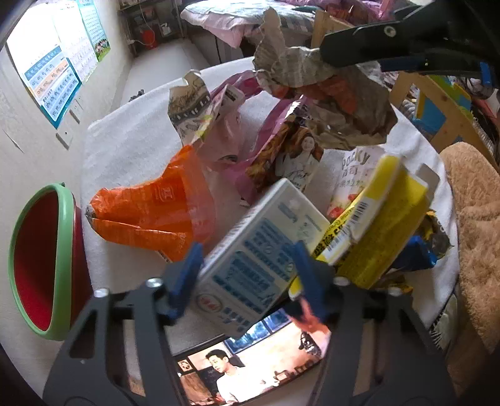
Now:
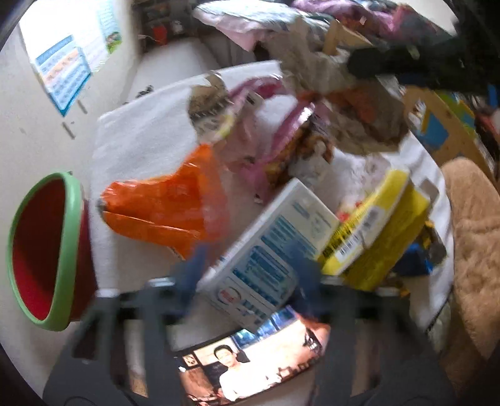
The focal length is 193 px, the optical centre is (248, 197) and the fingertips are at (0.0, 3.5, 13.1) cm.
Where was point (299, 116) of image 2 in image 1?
[286, 110]
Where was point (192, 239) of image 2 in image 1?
[179, 242]
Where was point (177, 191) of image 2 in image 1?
[162, 194]
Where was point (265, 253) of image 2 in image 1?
[247, 259]
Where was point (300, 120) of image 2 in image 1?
[285, 115]
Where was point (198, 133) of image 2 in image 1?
[180, 135]
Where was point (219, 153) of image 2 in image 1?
[201, 154]
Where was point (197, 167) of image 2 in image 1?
[180, 169]
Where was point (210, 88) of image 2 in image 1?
[189, 87]
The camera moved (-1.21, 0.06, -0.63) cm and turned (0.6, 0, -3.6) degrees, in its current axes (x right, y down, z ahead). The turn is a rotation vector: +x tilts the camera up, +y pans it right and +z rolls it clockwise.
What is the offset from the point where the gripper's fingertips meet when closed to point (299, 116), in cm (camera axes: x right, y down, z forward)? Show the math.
In image 1: (286, 110)
Lens distortion: too large to triangulate
Depth by eye ≈ 17.3 cm
Right of the camera ≈ 5.0 cm
Down from the camera ≈ -7.9 cm
Offset = (right, down, depth) - fingertips = (5.0, -7.9, 17.3) - (0.0, 3.5, 13.1) = (5.0, -11.4, 4.2) cm
Would the fingertips close on that exact spot? no
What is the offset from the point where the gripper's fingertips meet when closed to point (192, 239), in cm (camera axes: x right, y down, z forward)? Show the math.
In image 1: (179, 242)
Lens distortion: too large to triangulate
Depth by eye ≈ 13.7 cm
Right of the camera ≈ -4.2 cm
Down from the camera ≈ 3.1 cm
Offset = (right, down, depth) - fingertips = (-4.2, 3.1, 13.7) - (0.0, 3.5, 13.1) = (-4.2, -0.4, 0.6) cm
Would the fingertips close on that exact spot? maybe
